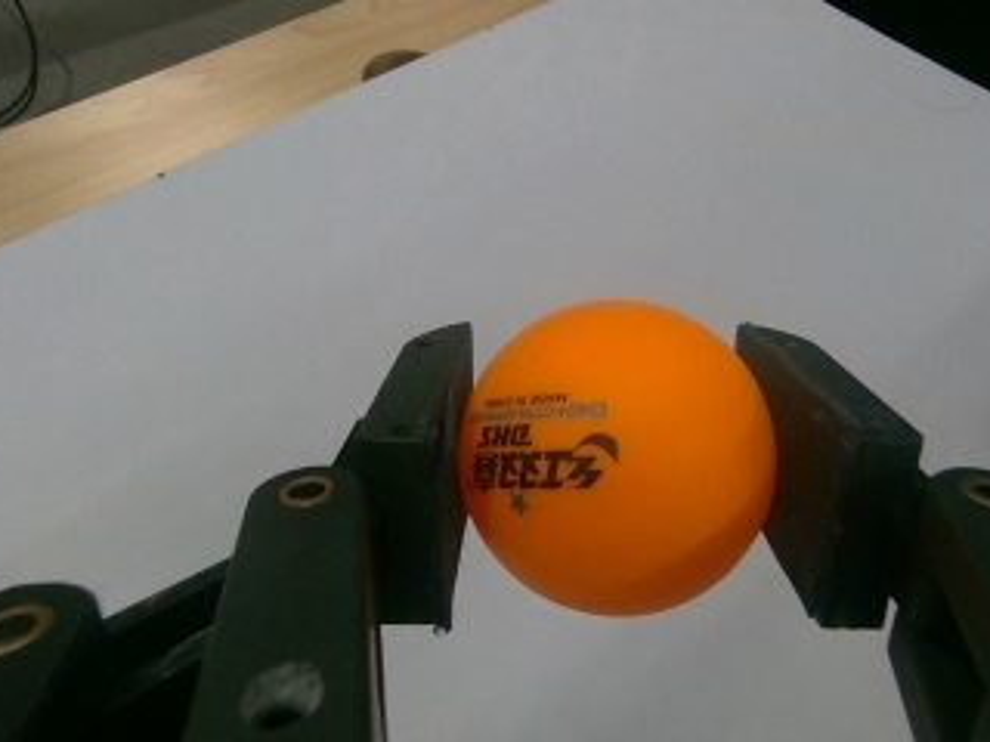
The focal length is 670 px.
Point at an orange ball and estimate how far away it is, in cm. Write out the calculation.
Pixel: (620, 446)
Endpoints: (509, 566), (728, 348)
Size in the image = √((728 - 509)² + (566 - 348)²) = 309 px
True size ≈ 4.0 cm
Distance = focal length × true size / size in the image = 670 × 4.0 / 309 = 8.7 cm
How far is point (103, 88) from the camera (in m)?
1.348
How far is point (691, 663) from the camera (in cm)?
21.2
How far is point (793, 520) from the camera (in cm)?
8.6
